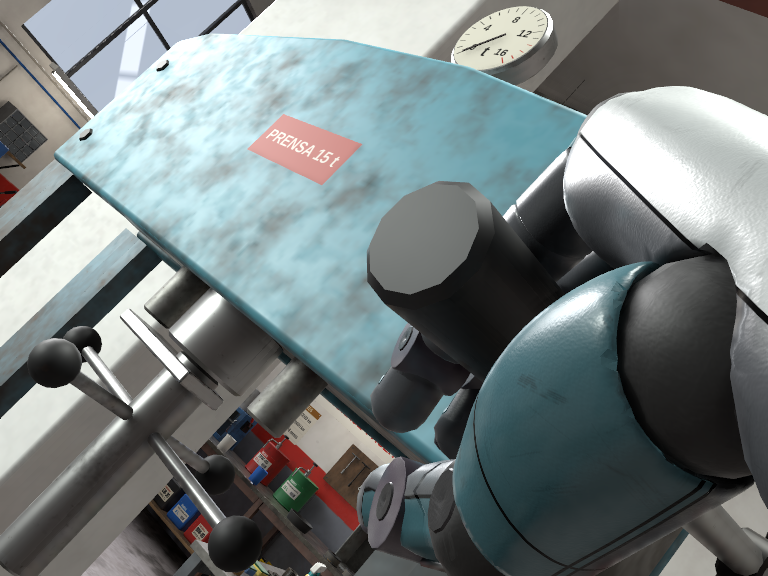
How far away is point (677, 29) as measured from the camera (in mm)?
5756

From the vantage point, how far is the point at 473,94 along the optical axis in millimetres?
632

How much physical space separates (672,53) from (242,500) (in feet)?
17.568

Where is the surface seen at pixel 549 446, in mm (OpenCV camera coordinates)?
(24, 23, 103)

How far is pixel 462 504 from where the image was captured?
0.412 feet

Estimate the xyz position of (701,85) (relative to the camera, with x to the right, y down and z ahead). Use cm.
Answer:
(268.4, -171.2, 603.3)

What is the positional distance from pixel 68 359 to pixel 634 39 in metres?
6.459

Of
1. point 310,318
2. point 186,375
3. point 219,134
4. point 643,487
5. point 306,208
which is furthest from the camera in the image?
point 219,134

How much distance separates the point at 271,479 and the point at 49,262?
200.95 inches

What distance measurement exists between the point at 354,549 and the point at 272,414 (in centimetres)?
560.1

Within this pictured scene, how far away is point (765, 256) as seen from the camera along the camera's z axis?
0.086 m

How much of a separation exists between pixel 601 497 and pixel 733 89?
6588mm

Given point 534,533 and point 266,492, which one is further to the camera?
point 266,492

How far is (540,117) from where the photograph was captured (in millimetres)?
575

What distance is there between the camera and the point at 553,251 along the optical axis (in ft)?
0.560

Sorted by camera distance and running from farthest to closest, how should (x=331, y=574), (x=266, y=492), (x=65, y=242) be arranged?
1. (x=266, y=492)
2. (x=331, y=574)
3. (x=65, y=242)

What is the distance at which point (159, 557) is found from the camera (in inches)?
222.23

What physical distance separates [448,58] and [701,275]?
1.513 metres

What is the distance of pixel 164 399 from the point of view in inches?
27.15

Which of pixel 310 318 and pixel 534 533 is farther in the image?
pixel 310 318

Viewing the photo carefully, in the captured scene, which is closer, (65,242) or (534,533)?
(534,533)

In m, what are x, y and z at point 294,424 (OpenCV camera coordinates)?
(-0.827, 1.262, 6.598)

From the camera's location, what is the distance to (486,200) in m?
0.139
